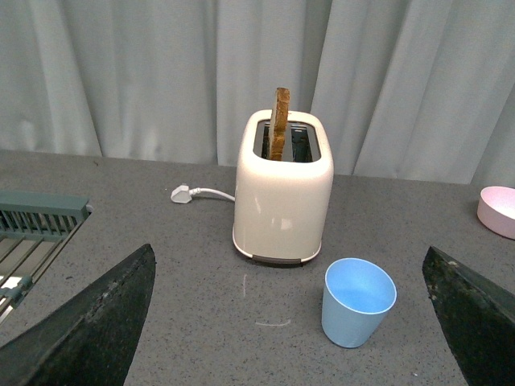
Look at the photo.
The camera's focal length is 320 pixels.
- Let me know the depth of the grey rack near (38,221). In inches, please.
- 22.9 in
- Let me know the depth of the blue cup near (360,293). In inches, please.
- 15.7 in
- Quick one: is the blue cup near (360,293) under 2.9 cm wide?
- no
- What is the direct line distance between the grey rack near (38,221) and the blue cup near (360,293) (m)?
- 0.564 m
